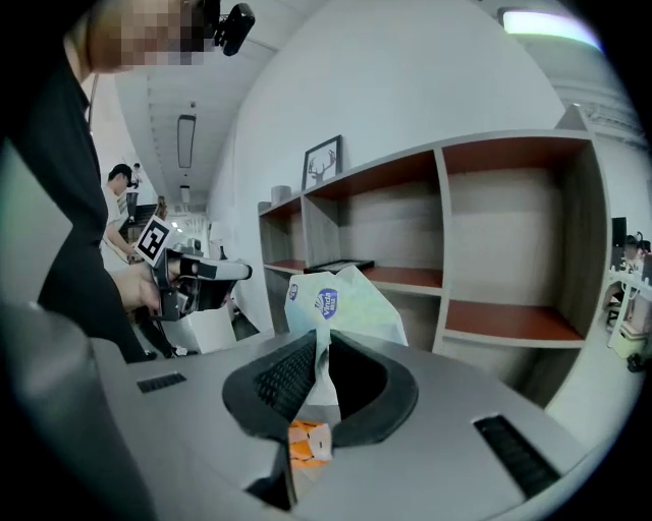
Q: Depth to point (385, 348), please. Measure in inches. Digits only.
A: 3.0
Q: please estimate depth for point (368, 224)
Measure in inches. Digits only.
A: 15.9
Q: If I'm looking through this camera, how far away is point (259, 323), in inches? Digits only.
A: 47.8
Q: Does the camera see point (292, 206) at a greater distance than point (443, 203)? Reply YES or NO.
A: YES
